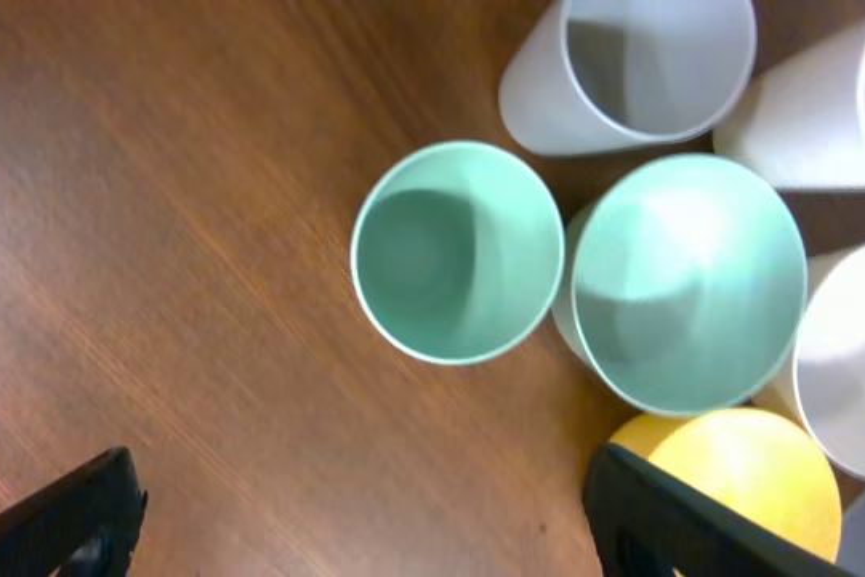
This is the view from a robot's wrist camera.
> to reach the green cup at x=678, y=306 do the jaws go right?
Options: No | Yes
Yes
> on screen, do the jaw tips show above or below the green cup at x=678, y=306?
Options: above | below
below
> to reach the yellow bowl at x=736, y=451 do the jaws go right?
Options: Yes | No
Yes
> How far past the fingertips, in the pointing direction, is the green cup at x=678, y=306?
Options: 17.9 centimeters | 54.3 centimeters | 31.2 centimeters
17.9 centimeters
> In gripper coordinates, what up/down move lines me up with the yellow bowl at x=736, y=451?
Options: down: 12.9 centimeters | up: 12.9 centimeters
down: 12.9 centimeters
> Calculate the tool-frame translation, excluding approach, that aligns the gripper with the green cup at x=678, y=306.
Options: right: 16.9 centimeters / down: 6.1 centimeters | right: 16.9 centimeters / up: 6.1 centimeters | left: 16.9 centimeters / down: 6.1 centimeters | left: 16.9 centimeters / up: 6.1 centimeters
right: 16.9 centimeters / down: 6.1 centimeters
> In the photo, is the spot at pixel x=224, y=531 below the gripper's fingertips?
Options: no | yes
yes
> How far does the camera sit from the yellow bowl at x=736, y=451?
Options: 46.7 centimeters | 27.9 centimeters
27.9 centimeters
